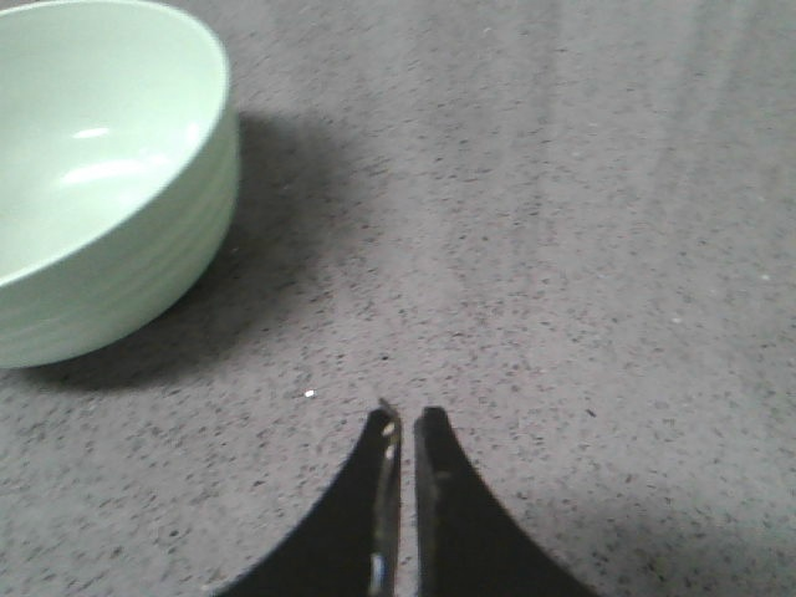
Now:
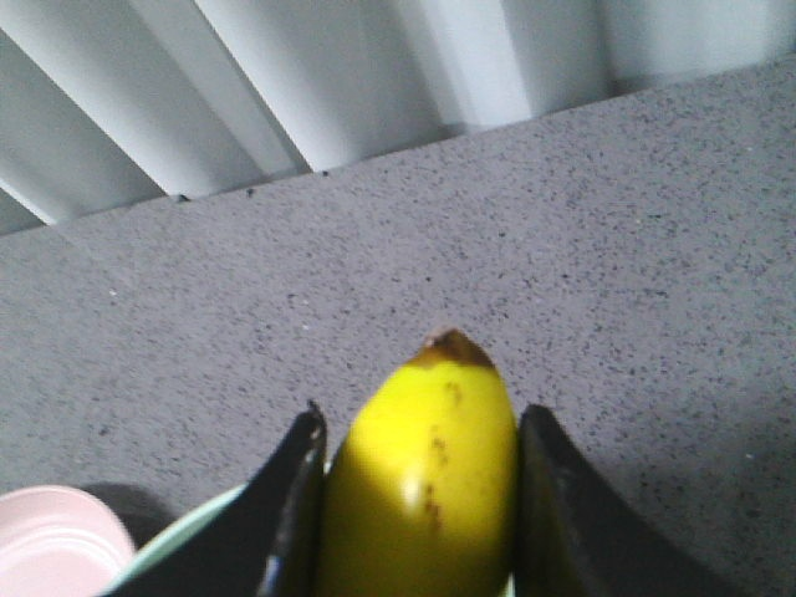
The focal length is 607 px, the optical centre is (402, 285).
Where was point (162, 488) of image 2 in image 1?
out of view
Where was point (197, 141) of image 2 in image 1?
out of view
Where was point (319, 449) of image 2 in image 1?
on the gripper
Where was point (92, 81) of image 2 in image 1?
out of view
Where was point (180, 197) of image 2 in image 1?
out of view
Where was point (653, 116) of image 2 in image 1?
out of view
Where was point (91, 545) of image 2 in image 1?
out of view
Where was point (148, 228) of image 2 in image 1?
out of view
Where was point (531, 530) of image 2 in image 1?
on the gripper
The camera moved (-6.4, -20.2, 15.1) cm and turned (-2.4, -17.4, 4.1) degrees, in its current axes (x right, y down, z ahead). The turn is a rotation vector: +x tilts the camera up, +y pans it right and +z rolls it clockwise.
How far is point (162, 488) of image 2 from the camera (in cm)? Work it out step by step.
Match in image 1: out of view, so can't triangulate
Estimated depth ~ 32.5 cm
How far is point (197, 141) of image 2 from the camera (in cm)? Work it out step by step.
Match in image 1: out of view, so can't triangulate
Estimated depth ~ 46.5 cm
